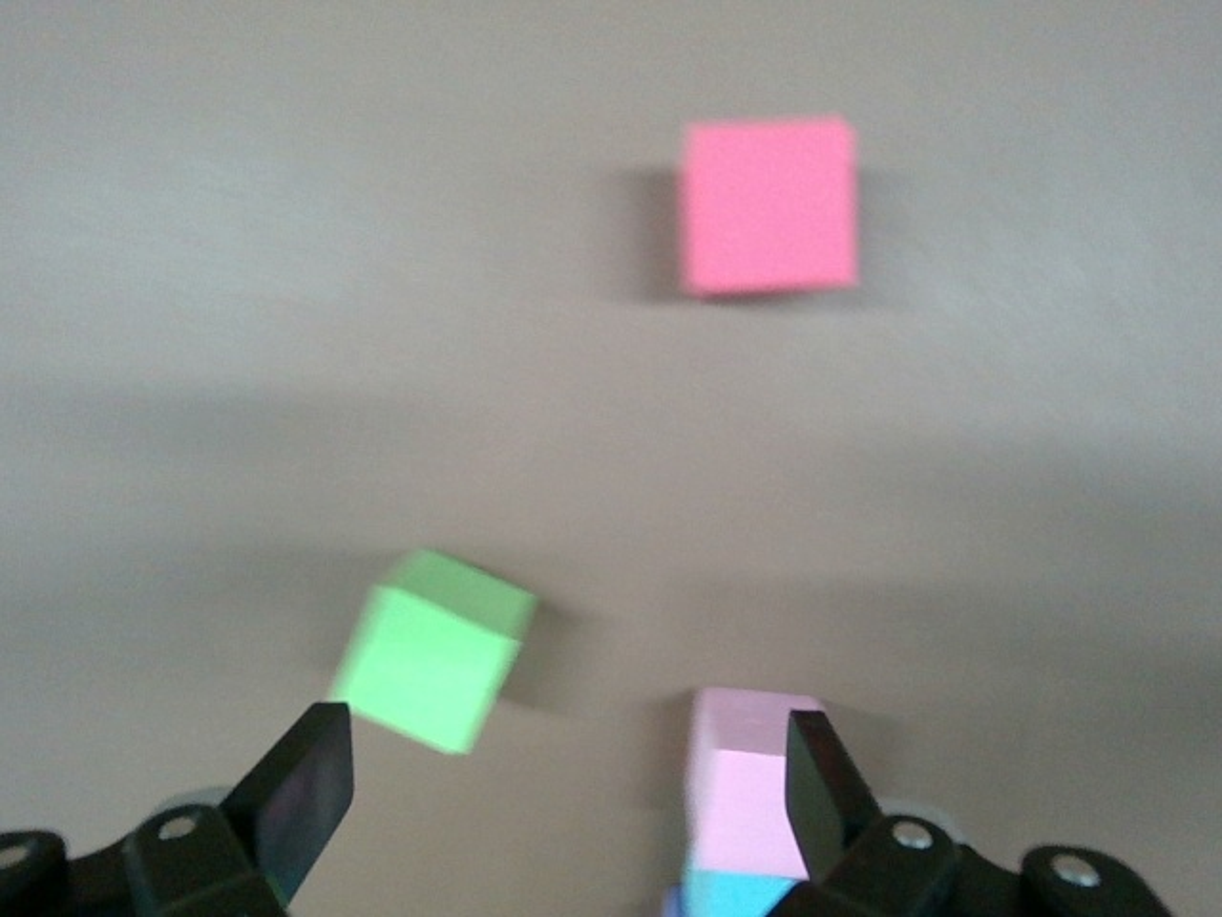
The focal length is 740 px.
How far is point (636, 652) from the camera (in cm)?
38.0
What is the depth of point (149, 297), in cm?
35.7
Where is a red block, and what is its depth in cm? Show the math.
Position in the image: (770, 207)
Edge pixels: (765, 120), (770, 294)
Apparent span = sqrt((770 - 765)^2 + (294 - 120)^2) = 174 px
Real span: about 6.4 cm
Depth = focal length * real span / apparent span = 740 * 6.4 / 174 = 27.2 cm
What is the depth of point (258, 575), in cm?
37.9
